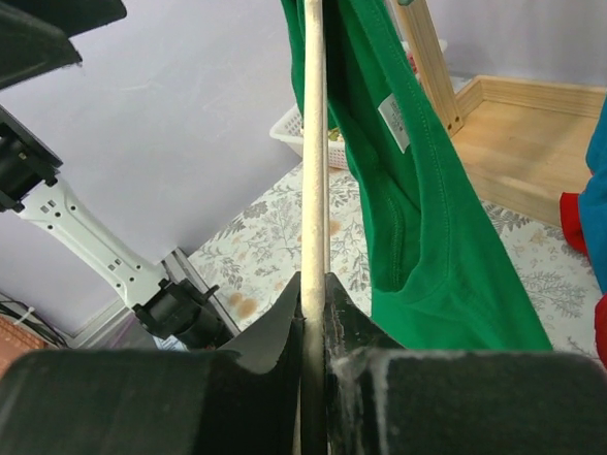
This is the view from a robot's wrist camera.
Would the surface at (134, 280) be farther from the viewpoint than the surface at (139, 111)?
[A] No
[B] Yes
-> A
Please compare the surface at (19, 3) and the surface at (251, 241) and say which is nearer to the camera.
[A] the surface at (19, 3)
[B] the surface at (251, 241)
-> A
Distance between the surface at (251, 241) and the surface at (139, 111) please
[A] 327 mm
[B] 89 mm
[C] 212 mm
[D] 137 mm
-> A
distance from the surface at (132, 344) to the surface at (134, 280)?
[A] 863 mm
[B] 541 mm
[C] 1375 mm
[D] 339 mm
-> D
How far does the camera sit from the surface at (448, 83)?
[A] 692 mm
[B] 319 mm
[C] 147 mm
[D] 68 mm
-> A
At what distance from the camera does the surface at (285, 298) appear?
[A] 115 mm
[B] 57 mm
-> A
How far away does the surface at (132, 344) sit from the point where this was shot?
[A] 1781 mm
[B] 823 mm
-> B
